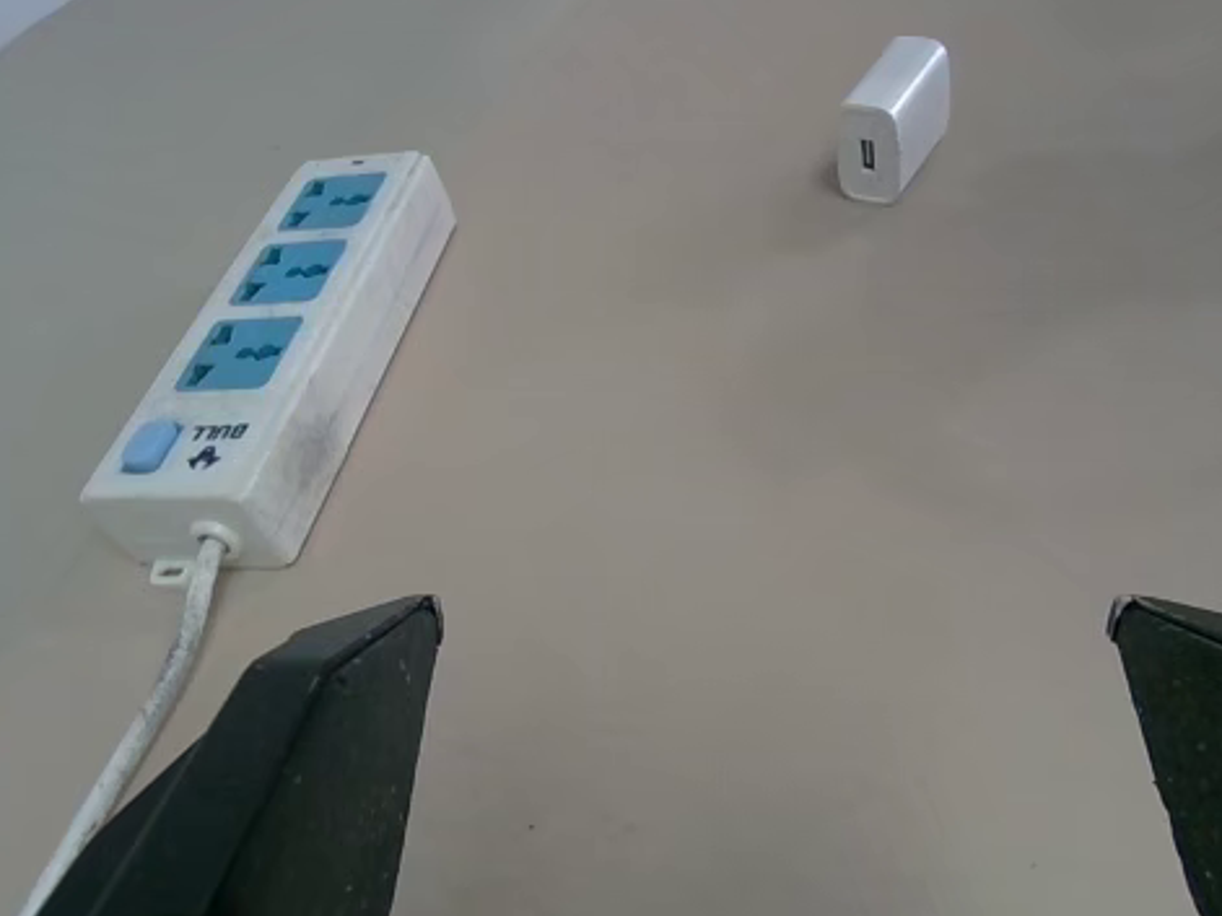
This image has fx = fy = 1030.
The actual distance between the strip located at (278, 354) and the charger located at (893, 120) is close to 8.0 inches.
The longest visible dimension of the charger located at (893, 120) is 2.2 inches.
